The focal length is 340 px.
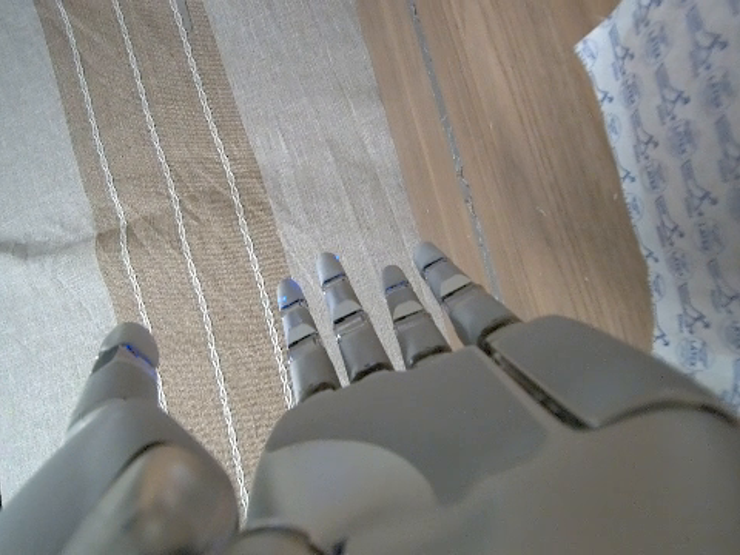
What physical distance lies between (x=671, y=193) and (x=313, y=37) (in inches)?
24.85

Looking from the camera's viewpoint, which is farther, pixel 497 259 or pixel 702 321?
pixel 497 259

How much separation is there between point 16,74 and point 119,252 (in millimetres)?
416

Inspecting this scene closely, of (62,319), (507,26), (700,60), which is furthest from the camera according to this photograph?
(62,319)

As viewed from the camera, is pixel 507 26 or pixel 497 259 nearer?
pixel 507 26

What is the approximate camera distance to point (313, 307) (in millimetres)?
561

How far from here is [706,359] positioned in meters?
0.124

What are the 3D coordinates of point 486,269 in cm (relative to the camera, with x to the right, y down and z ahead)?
(9.9, -0.6, 31.4)

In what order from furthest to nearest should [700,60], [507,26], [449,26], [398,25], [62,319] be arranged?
[62,319], [398,25], [449,26], [507,26], [700,60]

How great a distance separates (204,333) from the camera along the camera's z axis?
1.816 ft

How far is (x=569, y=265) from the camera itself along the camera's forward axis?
19.3cm

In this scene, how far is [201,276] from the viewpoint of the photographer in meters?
0.561

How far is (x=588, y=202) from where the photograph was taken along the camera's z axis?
0.167 metres

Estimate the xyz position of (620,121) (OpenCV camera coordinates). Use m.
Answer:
(0.088, -0.051, 0.137)

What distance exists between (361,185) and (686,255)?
493 mm

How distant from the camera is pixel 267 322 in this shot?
556 mm

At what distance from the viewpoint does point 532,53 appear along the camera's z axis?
177 mm

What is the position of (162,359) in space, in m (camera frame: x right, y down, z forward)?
(-0.358, 0.131, 0.548)

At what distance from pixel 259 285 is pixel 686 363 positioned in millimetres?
523

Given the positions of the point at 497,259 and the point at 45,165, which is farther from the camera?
the point at 45,165

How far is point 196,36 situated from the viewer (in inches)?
23.85

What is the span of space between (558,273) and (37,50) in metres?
0.952

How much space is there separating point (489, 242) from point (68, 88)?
2.638 feet
